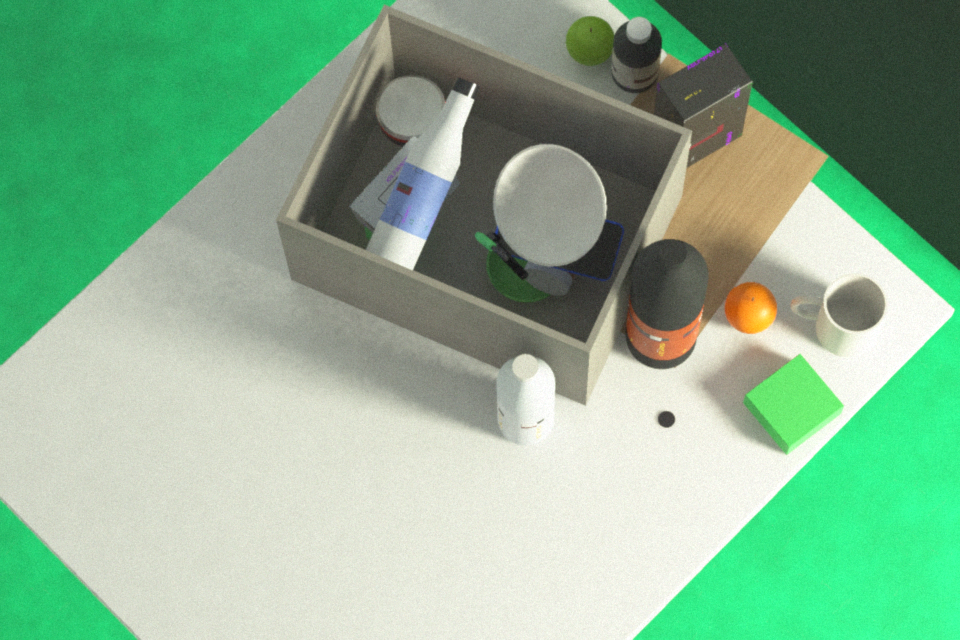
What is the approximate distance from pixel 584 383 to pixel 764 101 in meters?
1.123

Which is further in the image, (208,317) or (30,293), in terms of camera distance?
(30,293)

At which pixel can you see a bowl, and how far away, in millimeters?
[549,205], 3313 millimeters

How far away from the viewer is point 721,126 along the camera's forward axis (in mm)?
3409

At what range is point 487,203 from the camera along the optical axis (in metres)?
3.467

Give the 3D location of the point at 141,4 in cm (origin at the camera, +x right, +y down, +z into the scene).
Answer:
(-53.4, -49.7, 436.2)

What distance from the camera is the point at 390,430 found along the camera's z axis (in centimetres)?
338.2

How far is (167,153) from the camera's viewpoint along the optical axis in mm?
4284

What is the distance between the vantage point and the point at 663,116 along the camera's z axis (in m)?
3.385

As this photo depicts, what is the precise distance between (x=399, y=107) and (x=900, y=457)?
3.747ft

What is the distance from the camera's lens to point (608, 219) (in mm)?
3457

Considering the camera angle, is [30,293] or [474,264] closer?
[474,264]

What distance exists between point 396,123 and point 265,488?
0.471m

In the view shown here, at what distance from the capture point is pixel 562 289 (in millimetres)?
3365

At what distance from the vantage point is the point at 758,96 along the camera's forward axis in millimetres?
4297

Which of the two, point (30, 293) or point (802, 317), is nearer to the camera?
point (802, 317)

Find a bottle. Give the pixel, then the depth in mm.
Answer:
(636, 55), 3415 mm

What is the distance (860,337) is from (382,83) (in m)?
0.669

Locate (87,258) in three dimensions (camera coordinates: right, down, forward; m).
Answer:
(-0.600, -0.094, 4.234)
